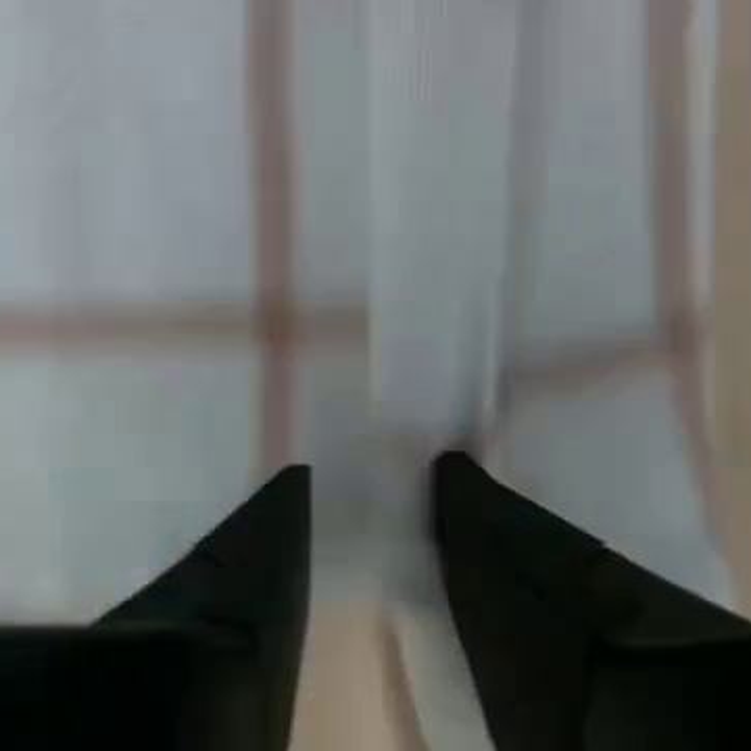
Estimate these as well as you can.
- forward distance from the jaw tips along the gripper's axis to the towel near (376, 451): 0.5 inches.
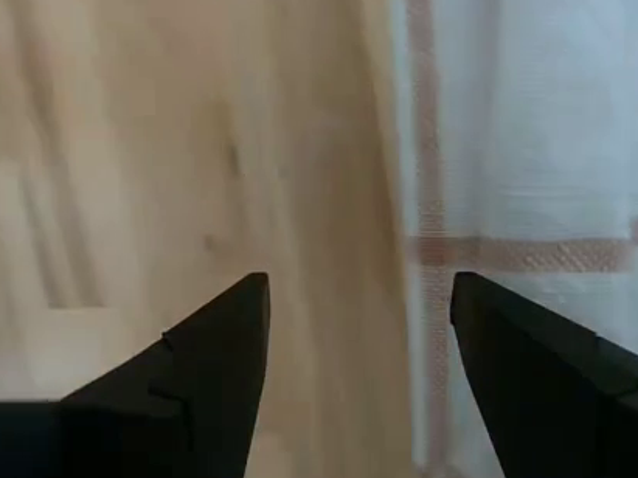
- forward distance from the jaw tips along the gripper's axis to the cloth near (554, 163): 0.8 inches.
